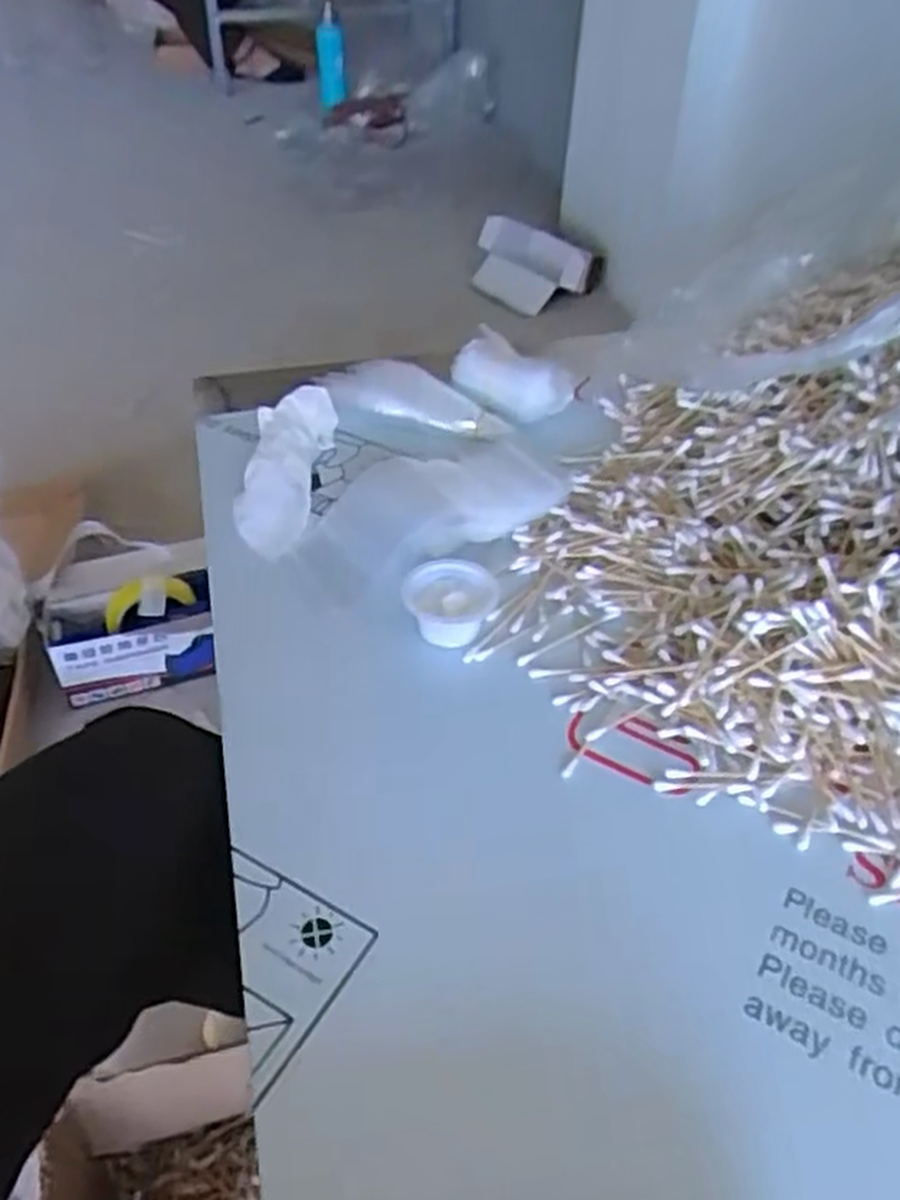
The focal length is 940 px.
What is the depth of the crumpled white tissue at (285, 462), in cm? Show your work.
Edge pixels: (306, 386), (260, 556)
True span ≈ 12.1 cm
Span in the image = √((306 - 260)² + (556 - 386)²) = 176 px
Distance = focal length × true span / span in the image = 940 × 12.1 / 176 = 64.6 cm
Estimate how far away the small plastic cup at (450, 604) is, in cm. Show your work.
Edge pixels: (401, 597), (499, 597)
True span ≈ 5.6 cm
Span in the image = 499 - 401 = 98 px
Distance = focal length × true span / span in the image = 940 × 5.6 / 98 = 53.7 cm
